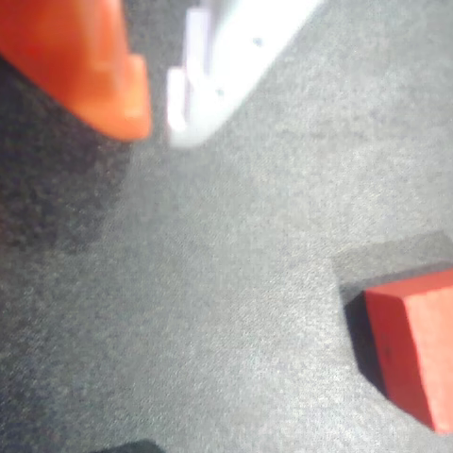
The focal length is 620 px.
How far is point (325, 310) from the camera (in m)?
0.15
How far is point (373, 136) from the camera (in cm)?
15.7
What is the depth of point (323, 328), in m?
0.15
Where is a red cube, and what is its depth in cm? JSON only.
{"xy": [419, 340], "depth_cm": 12.6}
